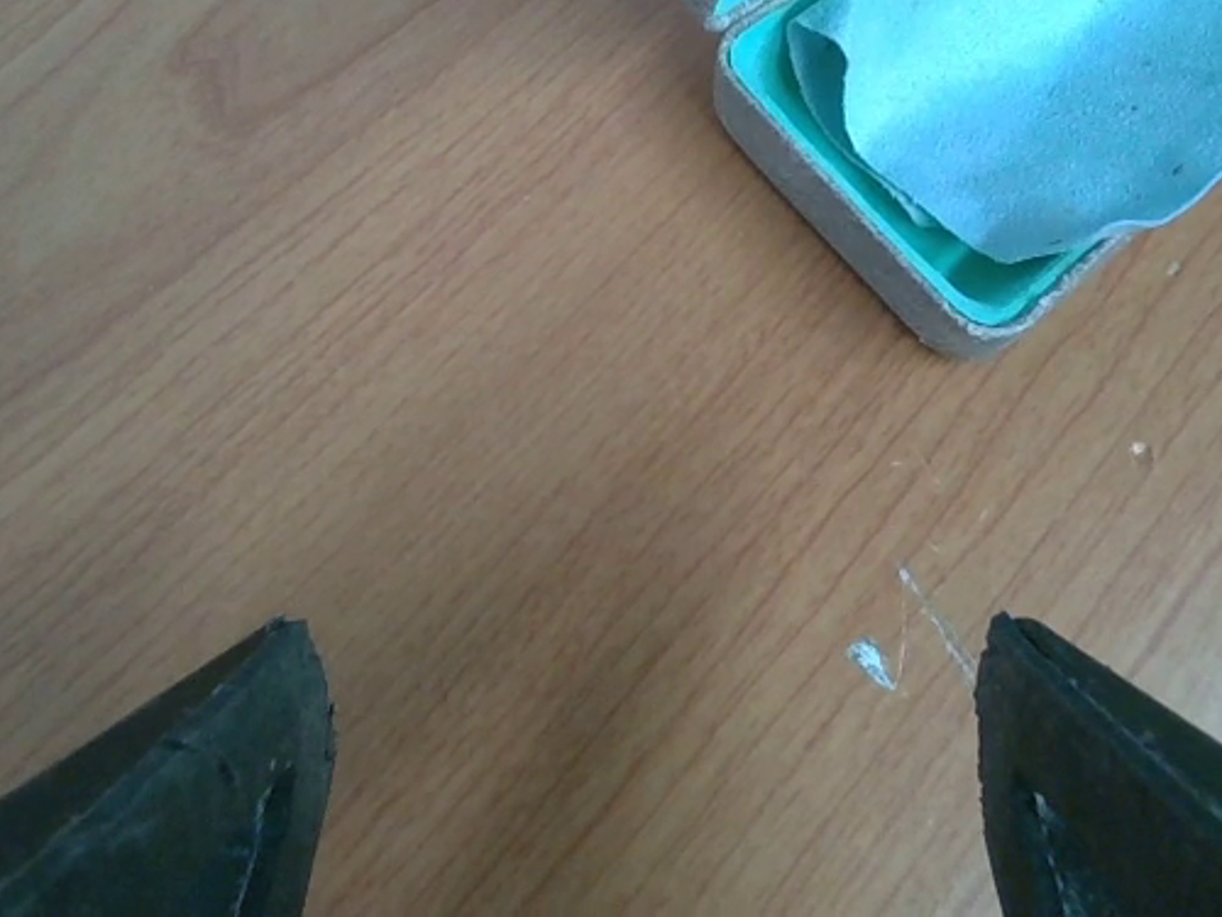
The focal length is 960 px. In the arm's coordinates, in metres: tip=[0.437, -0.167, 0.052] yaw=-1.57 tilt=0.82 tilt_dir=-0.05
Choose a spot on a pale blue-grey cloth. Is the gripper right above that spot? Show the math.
Pale blue-grey cloth: pixel (1066, 50)
Where the gripper would land: (637, 694)
Error right in the image ≈ 0.073 m
Error up in the image ≈ 0.103 m
Image right, in the arm's axes = (cos(yaw), sin(yaw)) = (cos(-1.57), sin(-1.57)) = (0.001, -1.000)
Image up, in the arm's axes = (-sin(yaw), cos(yaw)) = (1.000, 0.001)
Move = error right × image right + error up × image up = 0.073 × (0.001, -1.000) + 0.103 × (1.000, 0.001) = (0.103, -0.073) m
Target = tip + move = (0.437, -0.167) + (0.103, -0.073) = (0.540, -0.240) m
Length of the move = √(0.103² + (-0.073)²) = 0.126 m
Lined up (within 0.02 m)? 0.126 ≥ 0.02, so no
